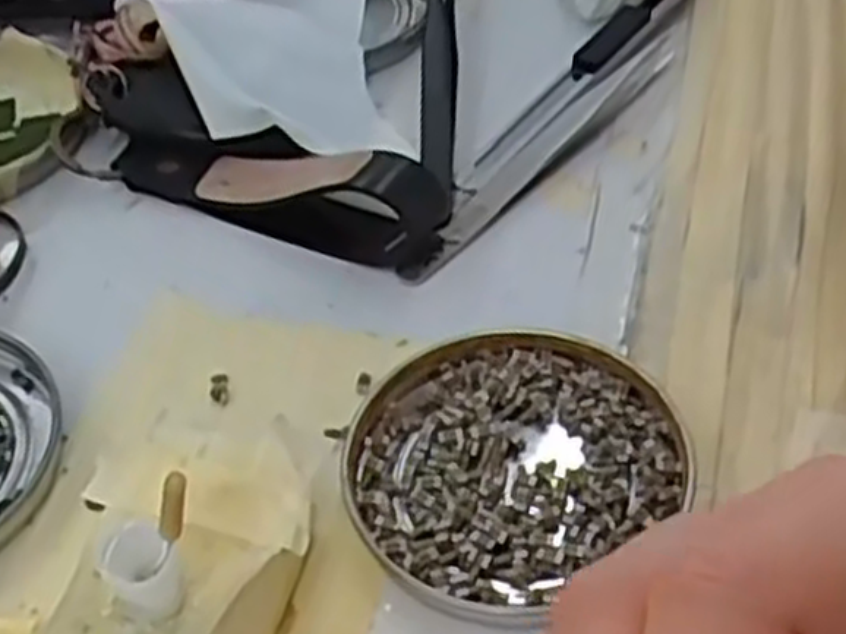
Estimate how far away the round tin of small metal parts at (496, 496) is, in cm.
27.2
